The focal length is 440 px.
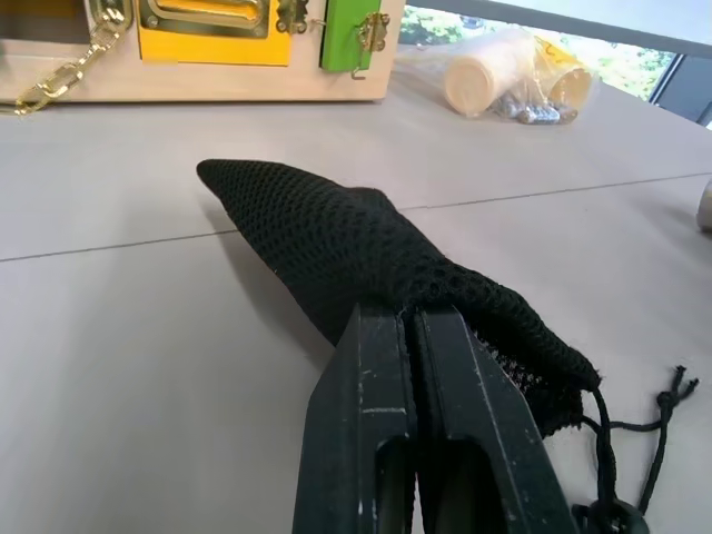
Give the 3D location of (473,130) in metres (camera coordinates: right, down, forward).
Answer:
(0.101, -0.121, 0.385)

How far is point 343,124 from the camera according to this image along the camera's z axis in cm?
33.1

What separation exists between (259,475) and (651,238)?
292 mm

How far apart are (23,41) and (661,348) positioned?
357 millimetres

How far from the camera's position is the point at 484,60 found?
37.3 centimetres

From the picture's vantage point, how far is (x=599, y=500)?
0.451ft

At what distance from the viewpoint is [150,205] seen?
21.2 cm

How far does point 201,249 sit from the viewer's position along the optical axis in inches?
7.72

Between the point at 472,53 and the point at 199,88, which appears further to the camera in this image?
the point at 472,53

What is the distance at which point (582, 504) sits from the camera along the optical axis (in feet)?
0.46

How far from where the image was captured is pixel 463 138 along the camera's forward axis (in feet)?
1.20

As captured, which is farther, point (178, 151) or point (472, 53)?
point (472, 53)

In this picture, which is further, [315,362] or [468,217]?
[468,217]

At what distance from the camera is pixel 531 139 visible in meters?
0.40

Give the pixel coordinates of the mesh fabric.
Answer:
(367, 239)

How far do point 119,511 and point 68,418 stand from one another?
3.4 cm

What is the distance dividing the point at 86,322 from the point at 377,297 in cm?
12.0

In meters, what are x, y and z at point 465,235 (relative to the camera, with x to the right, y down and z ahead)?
(0.061, -0.019, 0.248)
